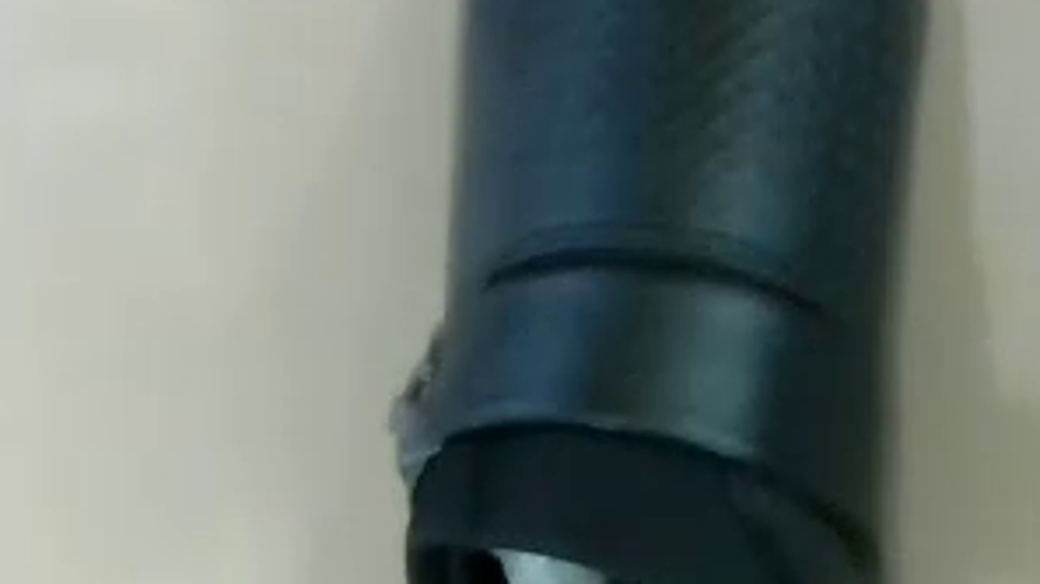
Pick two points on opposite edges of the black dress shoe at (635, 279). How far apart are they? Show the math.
Real span ≈ 6.7 cm
Edges: (454, 274), (888, 287)
Span in pixels = √((888 - 454)² + (287 - 274)²) = 434 px
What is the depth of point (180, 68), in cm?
29.2
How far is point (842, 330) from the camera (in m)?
0.187
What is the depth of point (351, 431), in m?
0.298
